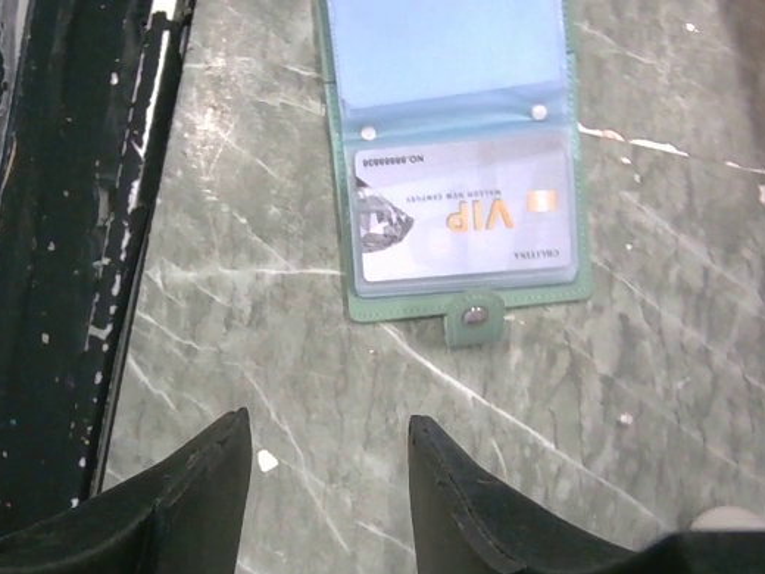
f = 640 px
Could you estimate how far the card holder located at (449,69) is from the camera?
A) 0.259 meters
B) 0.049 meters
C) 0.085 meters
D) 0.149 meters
A)
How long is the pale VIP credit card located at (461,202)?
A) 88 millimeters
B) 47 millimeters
A)
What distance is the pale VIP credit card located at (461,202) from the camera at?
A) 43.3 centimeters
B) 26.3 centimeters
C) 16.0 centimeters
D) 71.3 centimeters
B)
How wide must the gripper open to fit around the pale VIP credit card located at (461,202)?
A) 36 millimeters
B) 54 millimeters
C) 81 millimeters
B)
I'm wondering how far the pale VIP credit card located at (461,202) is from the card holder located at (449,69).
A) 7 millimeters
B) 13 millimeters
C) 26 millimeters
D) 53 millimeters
D)
